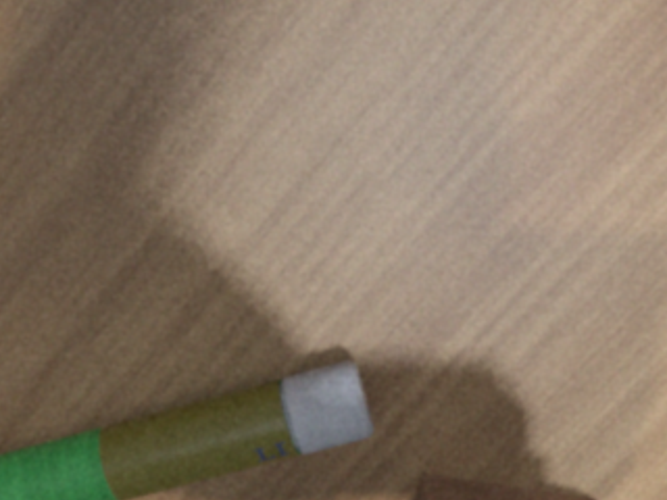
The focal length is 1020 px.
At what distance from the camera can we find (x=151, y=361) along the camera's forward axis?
7.54 inches

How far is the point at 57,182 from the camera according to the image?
0.600 ft

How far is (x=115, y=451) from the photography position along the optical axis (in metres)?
0.182

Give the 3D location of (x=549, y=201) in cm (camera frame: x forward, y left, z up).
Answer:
(18.6, -3.9, 0.9)

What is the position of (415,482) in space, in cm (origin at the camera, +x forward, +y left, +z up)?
(19.9, -1.6, -4.6)

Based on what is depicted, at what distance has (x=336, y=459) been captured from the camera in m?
0.197

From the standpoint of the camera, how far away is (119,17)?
0.579 feet

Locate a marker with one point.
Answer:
(42, 482)

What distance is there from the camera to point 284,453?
0.182 meters

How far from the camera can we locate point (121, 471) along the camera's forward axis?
18.1cm

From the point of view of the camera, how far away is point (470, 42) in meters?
0.179
